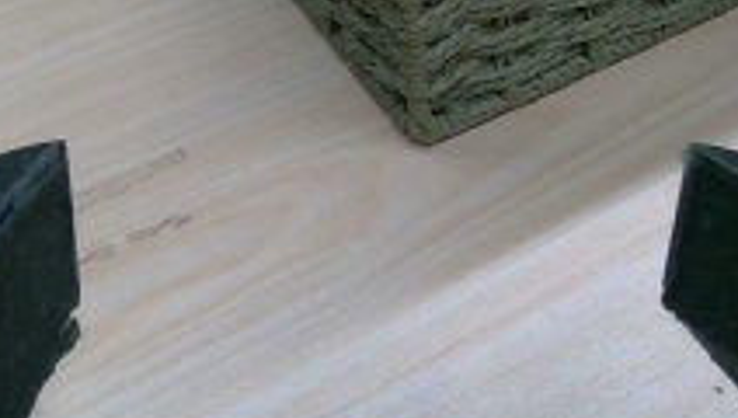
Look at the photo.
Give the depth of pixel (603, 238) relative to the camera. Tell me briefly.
About 20.0 centimetres from the camera.
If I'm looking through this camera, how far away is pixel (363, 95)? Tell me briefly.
It's about 24.5 centimetres away.
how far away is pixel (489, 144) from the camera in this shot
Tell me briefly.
Roughly 22.5 centimetres.
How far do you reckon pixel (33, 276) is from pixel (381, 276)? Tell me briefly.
Just about 12.5 centimetres.
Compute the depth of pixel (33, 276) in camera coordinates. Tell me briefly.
Its depth is about 8.2 centimetres.
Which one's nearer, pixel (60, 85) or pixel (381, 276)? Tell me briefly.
Pixel (381, 276), it seems.
